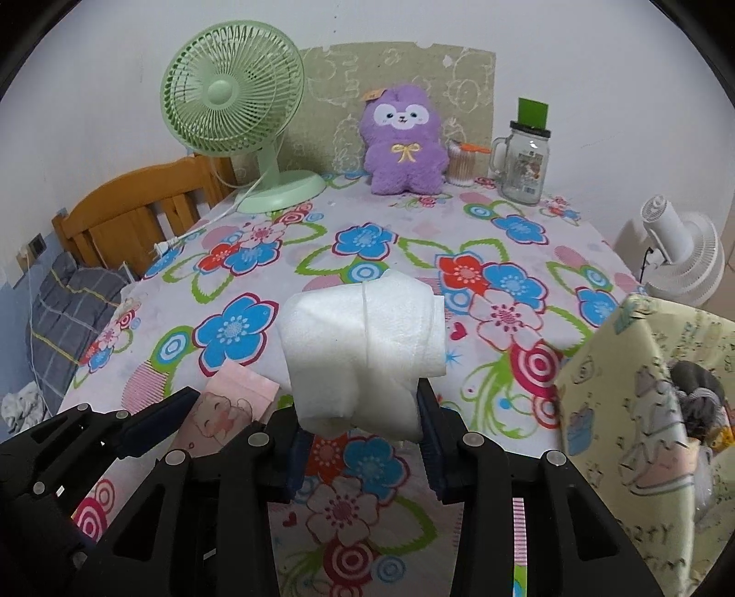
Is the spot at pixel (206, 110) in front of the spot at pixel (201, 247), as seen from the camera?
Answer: yep
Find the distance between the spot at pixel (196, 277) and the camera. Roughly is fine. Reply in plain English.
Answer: That's 30 cm.
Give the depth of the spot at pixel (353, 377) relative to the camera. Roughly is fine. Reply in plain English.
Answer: Approximately 10 cm.
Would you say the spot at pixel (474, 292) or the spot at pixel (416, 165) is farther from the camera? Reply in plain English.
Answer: The spot at pixel (416, 165) is more distant.
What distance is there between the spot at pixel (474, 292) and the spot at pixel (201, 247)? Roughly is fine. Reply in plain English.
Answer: Just about 36 cm.
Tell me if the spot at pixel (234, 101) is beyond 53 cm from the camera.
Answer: nope
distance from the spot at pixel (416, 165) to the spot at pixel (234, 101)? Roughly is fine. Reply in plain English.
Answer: Looks like 28 cm.
